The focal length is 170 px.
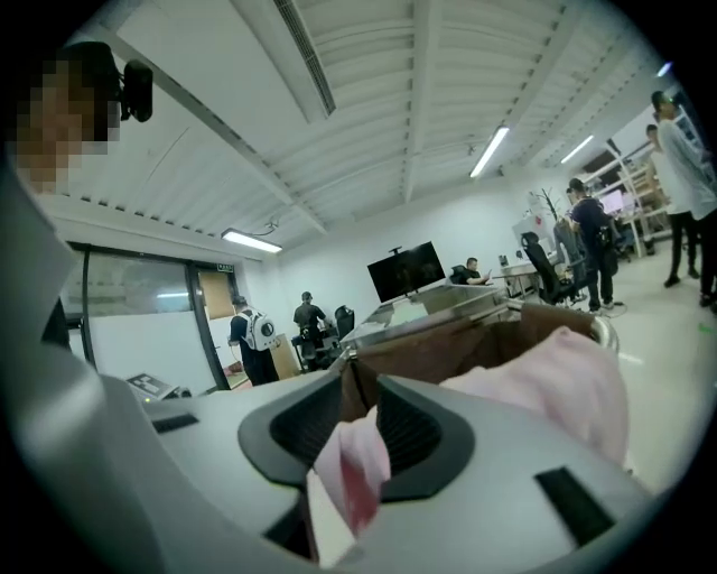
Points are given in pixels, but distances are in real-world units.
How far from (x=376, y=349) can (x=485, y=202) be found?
4.209 metres

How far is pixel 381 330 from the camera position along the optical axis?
451mm

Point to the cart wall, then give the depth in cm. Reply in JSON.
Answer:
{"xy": [448, 343], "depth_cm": 33.3}

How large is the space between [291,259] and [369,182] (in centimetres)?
235.1

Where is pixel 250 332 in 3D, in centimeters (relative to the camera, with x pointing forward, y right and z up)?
(185.0, -132.0, -61.0)

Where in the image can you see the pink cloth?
(360, 448)

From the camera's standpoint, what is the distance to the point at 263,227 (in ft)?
8.993

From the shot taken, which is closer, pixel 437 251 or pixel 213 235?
pixel 213 235

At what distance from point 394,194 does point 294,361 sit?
4175 mm

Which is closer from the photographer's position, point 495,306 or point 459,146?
point 495,306

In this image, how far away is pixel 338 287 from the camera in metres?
3.493

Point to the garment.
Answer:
(560, 369)

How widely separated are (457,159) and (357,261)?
2775 mm

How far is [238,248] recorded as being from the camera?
2.871m

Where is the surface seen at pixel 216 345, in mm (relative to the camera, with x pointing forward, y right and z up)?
(2221, -2312, -1034)

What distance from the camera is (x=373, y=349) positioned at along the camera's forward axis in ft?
1.336

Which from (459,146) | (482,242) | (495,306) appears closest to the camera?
(495,306)

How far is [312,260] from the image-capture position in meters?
3.621

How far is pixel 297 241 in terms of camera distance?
12.045 feet

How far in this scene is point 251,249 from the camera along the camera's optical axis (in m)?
3.226
